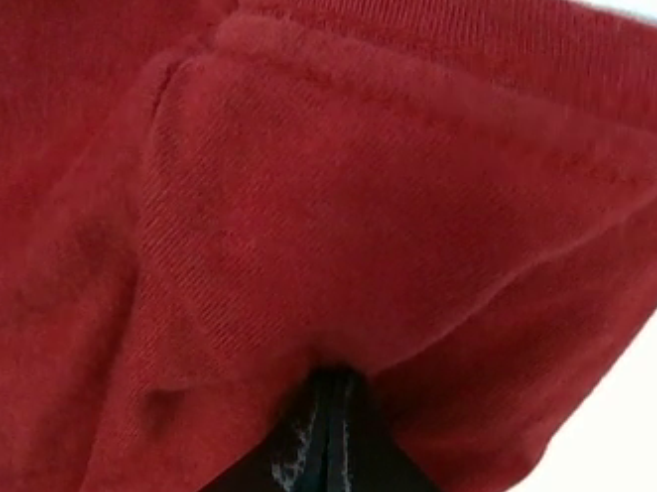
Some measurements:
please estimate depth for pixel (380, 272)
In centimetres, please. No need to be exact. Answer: 13
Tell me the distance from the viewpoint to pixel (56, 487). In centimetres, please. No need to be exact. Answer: 16
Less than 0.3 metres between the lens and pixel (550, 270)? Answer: Yes.
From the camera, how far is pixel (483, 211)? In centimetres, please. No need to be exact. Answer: 12
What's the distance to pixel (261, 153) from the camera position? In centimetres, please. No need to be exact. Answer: 12
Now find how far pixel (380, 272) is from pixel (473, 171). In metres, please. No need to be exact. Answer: 0.02
